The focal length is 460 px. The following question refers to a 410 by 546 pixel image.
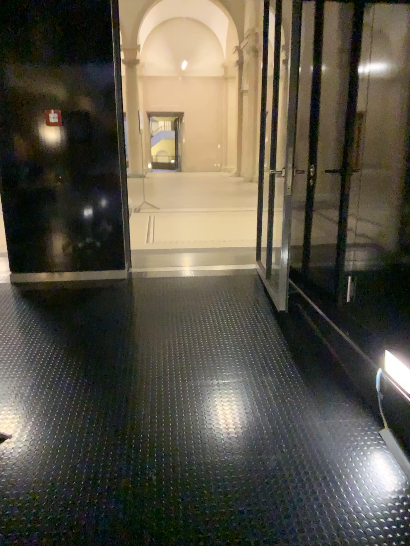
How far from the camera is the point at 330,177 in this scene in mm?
3670

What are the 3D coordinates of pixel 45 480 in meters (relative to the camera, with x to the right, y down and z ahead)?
(-0.68, 0.91, 1.96)

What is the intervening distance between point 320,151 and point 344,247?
0.91 metres

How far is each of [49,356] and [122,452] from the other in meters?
1.08

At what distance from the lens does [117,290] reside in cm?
409

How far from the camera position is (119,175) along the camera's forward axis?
415 centimetres

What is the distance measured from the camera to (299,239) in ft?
12.9

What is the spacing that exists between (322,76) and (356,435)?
264 centimetres

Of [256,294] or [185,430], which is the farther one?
[256,294]

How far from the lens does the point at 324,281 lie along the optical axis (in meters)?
3.64

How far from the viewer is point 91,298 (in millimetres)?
3939

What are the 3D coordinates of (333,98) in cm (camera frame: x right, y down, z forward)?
(101, -133, 359)

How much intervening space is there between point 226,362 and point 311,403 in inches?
24.5

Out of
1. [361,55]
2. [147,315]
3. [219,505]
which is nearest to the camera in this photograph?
[219,505]

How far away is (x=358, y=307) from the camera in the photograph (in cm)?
337

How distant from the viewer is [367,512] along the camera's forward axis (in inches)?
71.1

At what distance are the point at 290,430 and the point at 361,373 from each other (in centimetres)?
63

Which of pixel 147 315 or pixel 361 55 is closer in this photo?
pixel 361 55

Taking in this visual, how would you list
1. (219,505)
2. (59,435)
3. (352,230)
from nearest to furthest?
(219,505) → (59,435) → (352,230)

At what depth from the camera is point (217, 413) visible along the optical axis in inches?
94.4

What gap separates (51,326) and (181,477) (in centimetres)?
182

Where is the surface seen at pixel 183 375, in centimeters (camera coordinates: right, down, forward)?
(-12, 65, 274)

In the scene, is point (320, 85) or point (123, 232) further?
point (123, 232)
